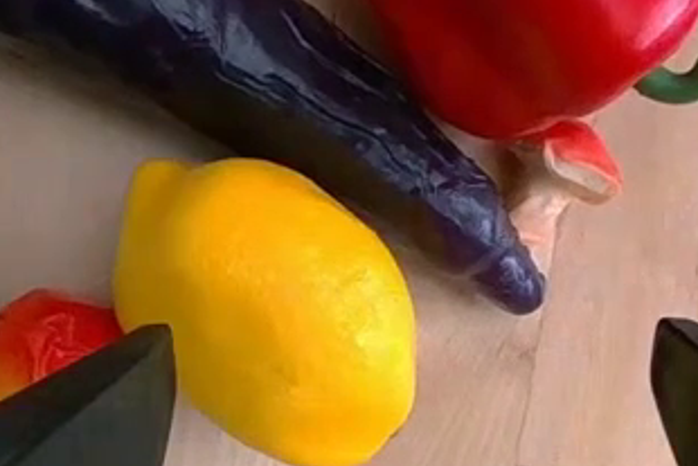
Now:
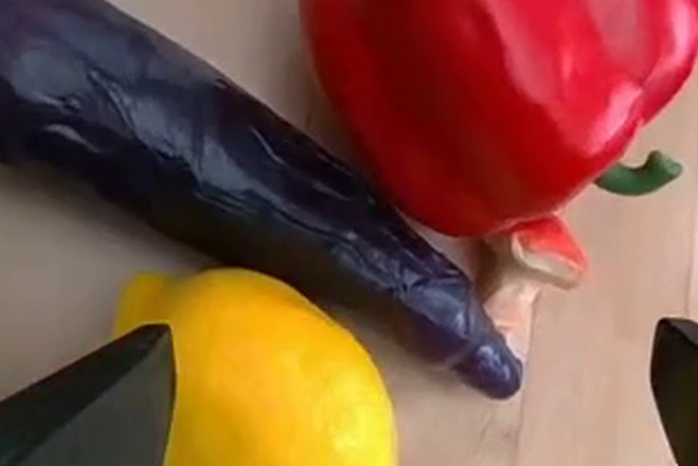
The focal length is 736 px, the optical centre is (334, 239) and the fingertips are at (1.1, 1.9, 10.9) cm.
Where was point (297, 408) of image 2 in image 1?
[317, 305]
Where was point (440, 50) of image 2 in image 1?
out of view
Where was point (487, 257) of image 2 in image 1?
[515, 166]
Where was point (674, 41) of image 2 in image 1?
out of view
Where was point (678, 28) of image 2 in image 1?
out of view
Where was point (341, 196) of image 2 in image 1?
[369, 89]
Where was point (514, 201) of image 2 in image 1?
[554, 98]
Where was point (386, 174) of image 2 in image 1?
[417, 69]
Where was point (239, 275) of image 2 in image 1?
[258, 165]
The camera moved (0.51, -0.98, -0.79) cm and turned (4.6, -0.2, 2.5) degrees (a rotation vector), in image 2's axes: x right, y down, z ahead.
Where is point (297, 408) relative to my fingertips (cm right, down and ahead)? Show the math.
In image 1: (317, 305)
Lens distortion: small
Without the rotation = (317, 305) rotated by (-4.6, 0.2, -2.5) degrees = (324, 366)
Parallax in y = 366 - 408 = -42 px
Pixels from centre = 366 - 239 = 127 px
Depth = (focal length * move down - pixels from centre * move ahead) / parallax = (736 * (-0.98) - 127 * (-0.79)) / (-42) = (-721.28 - (-100.33)) / (-42) = -620.95 / (-42) = 14.8 cm
Right of the camera = (x - centre x) * depth / focal length = (297 - 334) * 14.8 / 736 = -0.7 cm
Down from the camera = (y - centre y) * depth / focal length = (408 - 239) * 14.8 / 736 = 3.4 cm
Offset = (right, down, depth) - fingertips = (-0.7, 3.4, 14.8) - (1.1, 1.9, 10.9) = (-1.8, 1.5, 3.9) cm
If I closed now, would that point be between the fingertips? no
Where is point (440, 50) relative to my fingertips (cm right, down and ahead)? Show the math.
In image 1: out of view, so can't triangulate
Estimated depth ≈ 13.5 cm
Right of the camera = (x - centre x) * depth / focal length = (440 - 334) * 13.5 / 736 = 1.9 cm
Down from the camera = (y - centre y) * depth / focal length = (50 - 239) * 13.5 / 736 = -3.5 cm
Offset = (right, down, depth) - fingertips = (1.9, -3.5, 13.5) - (1.1, 1.9, 10.9) = (0.8, -5.4, 2.6) cm
If I closed now, would that point be between the fingertips? no
